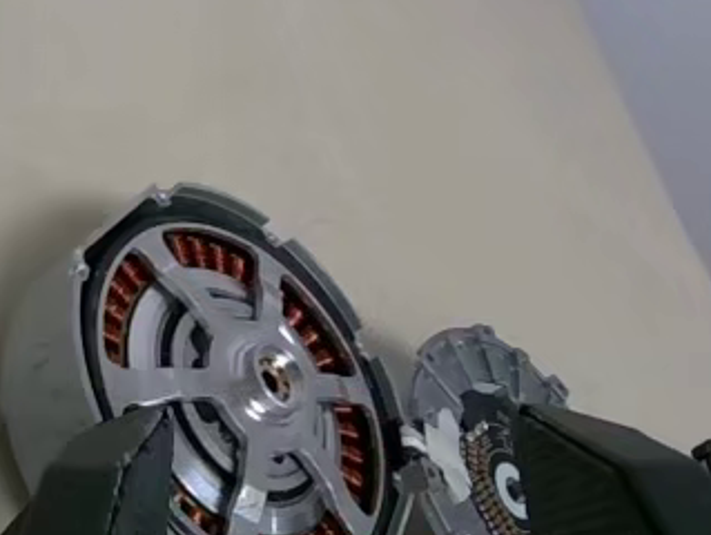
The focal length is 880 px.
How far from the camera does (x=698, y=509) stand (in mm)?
75

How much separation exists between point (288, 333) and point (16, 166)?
0.066 m

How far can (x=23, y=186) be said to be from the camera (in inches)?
6.90

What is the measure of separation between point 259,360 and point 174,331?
0.019 metres

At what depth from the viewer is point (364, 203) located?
0.951ft

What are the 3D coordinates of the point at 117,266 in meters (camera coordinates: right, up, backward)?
(-0.042, 0.000, -0.152)

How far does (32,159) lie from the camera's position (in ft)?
0.594

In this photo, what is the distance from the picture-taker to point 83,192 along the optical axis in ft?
0.621

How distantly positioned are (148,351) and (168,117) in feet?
0.309

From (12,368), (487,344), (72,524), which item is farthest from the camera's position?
(487,344)

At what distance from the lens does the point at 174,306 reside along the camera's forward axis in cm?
16.2

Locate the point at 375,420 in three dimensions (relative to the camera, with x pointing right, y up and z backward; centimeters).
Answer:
(0.4, -3.3, -18.9)

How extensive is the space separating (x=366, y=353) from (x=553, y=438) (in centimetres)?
10.7

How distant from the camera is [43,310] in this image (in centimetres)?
14.4

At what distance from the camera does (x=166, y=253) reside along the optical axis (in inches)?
6.47

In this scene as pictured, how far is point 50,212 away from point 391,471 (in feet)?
0.293

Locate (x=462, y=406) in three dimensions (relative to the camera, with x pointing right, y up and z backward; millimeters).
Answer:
(26, -35, -220)

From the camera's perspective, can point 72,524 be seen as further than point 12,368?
No

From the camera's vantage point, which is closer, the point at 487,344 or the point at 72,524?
the point at 72,524

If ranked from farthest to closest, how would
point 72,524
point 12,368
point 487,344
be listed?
1. point 487,344
2. point 12,368
3. point 72,524

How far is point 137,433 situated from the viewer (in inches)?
3.41
